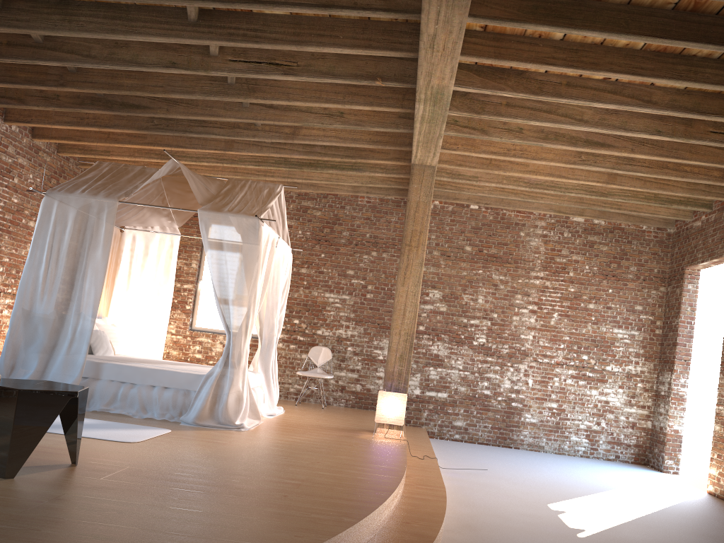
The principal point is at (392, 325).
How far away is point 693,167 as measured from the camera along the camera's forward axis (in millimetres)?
7372

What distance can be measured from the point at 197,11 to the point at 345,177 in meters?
4.27

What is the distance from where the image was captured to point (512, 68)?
564 centimetres

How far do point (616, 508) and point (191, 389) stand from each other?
437 centimetres

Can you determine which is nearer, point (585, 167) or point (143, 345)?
point (585, 167)

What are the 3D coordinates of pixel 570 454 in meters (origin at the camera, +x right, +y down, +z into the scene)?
(2.75, 2.00, 9.61)

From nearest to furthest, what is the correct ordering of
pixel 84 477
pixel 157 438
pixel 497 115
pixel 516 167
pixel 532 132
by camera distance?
pixel 84 477, pixel 157 438, pixel 497 115, pixel 532 132, pixel 516 167

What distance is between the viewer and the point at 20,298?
6137 mm

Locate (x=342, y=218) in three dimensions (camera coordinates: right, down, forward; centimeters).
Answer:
(-80, -168, 981)

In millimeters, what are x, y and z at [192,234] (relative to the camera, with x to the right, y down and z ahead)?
(-3161, -1434, 9818)

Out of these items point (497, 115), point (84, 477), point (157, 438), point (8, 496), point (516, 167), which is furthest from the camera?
point (516, 167)

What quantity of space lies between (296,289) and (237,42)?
4993mm

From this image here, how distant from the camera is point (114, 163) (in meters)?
7.11

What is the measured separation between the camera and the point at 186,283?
32.1ft

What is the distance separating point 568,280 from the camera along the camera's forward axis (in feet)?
31.9

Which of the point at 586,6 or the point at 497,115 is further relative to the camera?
the point at 497,115

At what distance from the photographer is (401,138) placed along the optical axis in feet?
24.3

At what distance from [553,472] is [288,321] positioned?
4.56 meters

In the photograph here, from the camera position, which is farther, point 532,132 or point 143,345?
point 143,345

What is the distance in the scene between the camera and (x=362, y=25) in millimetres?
5083

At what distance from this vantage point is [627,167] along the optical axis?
7381mm

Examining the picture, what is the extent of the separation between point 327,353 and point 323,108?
12.8 feet

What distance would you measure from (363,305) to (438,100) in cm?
477
